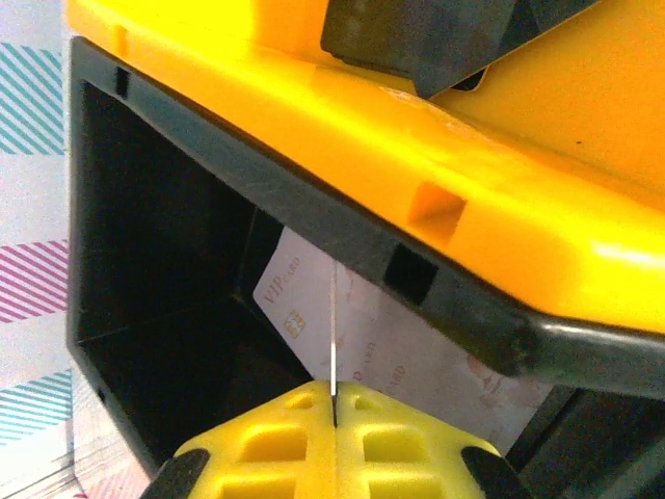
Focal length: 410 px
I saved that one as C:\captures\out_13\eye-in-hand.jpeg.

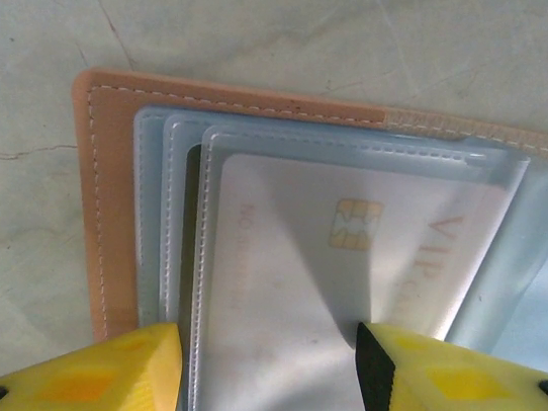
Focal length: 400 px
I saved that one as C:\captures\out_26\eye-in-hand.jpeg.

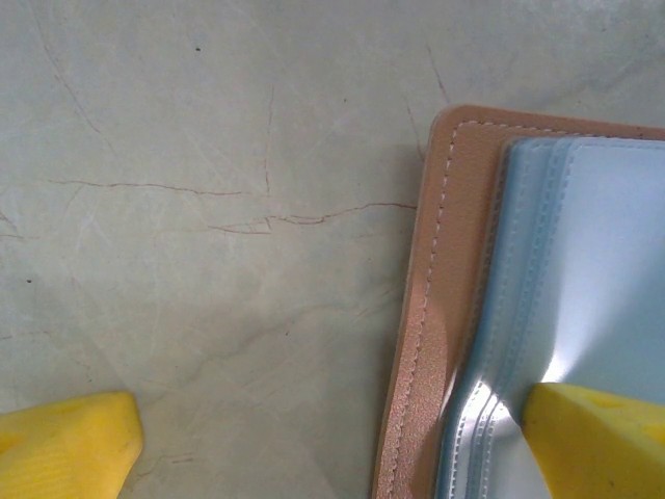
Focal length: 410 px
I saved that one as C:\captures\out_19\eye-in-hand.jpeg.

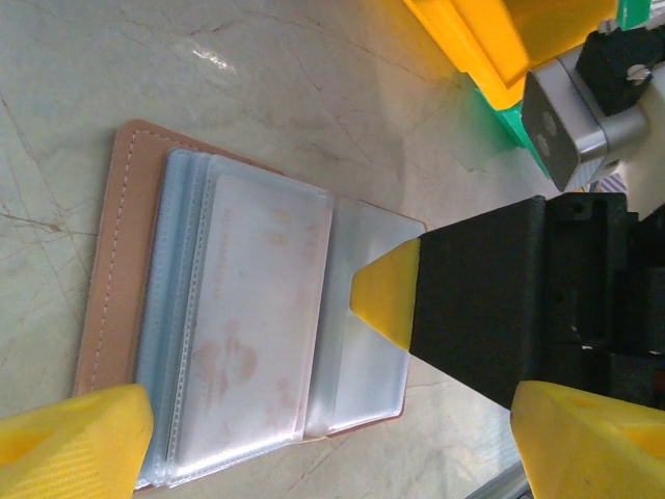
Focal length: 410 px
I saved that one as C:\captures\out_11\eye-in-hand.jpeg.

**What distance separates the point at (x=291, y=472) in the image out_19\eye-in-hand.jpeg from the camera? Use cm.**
9.5 cm

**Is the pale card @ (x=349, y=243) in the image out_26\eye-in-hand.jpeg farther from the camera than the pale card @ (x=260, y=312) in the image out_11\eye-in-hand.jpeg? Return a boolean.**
false

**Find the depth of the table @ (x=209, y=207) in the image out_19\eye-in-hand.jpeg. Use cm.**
8.4 cm

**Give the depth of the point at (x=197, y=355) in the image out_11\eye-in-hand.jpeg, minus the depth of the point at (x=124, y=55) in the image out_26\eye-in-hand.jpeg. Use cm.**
4.5 cm

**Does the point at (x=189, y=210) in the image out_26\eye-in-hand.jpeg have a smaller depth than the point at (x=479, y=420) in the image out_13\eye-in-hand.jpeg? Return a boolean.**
true

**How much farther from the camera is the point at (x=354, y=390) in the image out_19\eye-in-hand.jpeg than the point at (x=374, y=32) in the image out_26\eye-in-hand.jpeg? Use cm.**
2.1 cm

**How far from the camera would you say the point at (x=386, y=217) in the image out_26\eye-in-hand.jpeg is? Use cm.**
8.7 cm

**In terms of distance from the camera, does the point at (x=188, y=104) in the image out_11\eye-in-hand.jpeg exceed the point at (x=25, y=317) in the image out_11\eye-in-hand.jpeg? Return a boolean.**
true

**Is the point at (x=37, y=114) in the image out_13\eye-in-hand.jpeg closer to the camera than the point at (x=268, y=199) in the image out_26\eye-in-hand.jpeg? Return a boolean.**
false

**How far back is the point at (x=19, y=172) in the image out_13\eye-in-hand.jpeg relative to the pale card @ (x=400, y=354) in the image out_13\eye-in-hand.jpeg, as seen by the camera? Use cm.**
20.7 cm

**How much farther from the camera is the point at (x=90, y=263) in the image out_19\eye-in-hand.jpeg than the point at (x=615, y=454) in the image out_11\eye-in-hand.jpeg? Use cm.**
2.3 cm

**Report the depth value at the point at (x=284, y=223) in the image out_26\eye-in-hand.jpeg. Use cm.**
8.7 cm

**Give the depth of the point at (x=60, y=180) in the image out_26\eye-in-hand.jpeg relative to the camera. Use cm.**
8.7 cm

